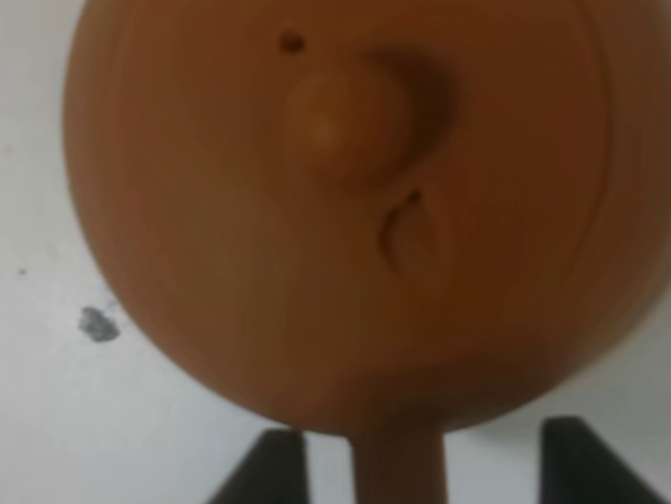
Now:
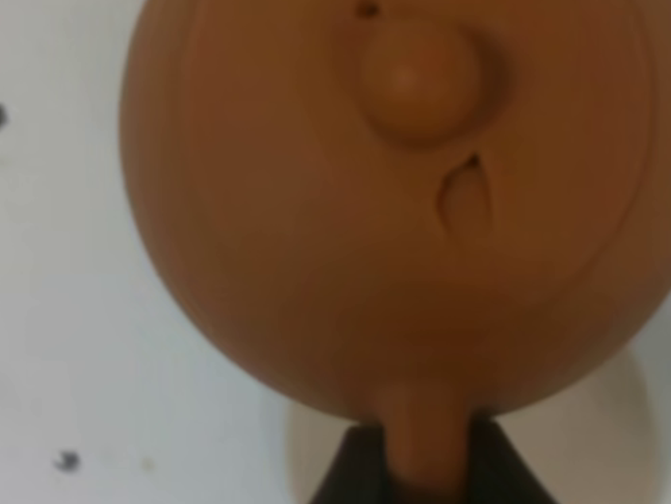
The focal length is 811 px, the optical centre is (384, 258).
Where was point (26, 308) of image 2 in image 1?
out of view
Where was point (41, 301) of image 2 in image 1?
out of view
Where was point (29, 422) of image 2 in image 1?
out of view
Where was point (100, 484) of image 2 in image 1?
out of view
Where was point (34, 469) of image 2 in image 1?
out of view
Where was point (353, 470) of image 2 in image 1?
on the gripper
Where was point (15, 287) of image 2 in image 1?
out of view
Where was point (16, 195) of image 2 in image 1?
out of view
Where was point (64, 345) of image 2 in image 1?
out of view
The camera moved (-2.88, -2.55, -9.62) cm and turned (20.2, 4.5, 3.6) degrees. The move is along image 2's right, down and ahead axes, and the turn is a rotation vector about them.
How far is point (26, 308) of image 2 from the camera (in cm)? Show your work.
In image 1: out of view, so can't triangulate
Depth by eye ≈ 26.8 cm
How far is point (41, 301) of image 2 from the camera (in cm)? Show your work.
In image 1: out of view, so can't triangulate
Depth by eye ≈ 26.9 cm
